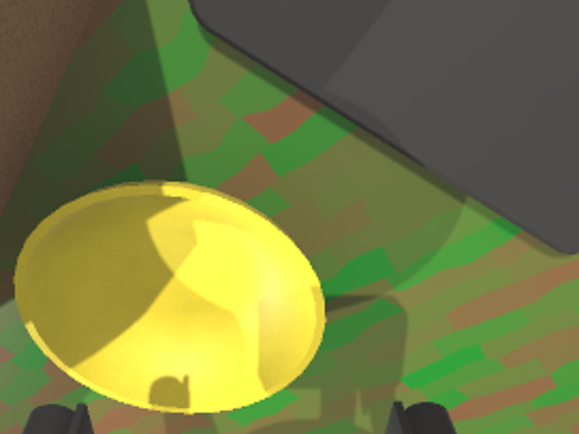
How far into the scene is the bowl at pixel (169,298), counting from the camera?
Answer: 18.2 centimetres.
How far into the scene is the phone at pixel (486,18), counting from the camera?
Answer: 12.8 centimetres.
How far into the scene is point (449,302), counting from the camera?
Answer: 19.1 centimetres.
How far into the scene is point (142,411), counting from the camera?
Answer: 22.6 centimetres.
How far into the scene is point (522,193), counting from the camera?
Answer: 15.6 centimetres.
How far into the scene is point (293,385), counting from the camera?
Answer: 21.7 centimetres.
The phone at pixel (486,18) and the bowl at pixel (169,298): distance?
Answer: 13.4 centimetres.
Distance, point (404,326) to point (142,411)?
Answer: 12.9 centimetres.
